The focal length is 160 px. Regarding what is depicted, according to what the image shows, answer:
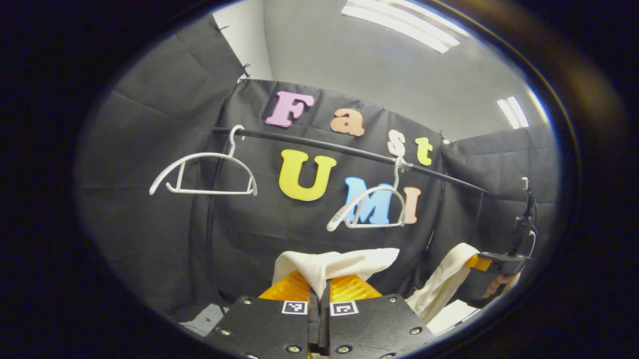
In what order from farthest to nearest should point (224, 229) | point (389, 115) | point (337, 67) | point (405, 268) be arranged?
point (337, 67) → point (389, 115) → point (405, 268) → point (224, 229)

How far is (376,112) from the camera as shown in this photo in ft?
3.779

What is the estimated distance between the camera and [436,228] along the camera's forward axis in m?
1.010

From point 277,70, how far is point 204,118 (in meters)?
2.209

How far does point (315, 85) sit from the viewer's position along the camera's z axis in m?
2.364

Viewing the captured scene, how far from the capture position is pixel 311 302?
0.072m

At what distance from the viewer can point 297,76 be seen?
2.187 meters

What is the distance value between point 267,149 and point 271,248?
669 mm

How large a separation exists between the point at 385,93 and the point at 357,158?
6.858 feet

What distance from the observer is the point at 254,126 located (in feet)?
3.196

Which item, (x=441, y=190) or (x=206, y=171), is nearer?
(x=206, y=171)

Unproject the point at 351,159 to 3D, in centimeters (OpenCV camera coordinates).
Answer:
(21.5, -17.3, 103.8)

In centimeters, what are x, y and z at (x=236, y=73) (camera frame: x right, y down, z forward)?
(-68.6, -103.0, 88.4)

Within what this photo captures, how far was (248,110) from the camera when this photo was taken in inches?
38.23

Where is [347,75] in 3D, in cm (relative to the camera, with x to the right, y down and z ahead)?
(45.3, -193.9, 198.5)

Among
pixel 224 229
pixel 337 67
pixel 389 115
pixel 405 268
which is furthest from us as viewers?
pixel 337 67

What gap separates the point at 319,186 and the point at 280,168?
10.40 inches

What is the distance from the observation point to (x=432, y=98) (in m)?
1.818

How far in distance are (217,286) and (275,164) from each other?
3.328 ft

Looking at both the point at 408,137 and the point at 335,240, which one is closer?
the point at 335,240

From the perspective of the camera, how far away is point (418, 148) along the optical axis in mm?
1189

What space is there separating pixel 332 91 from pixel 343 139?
0.504 meters
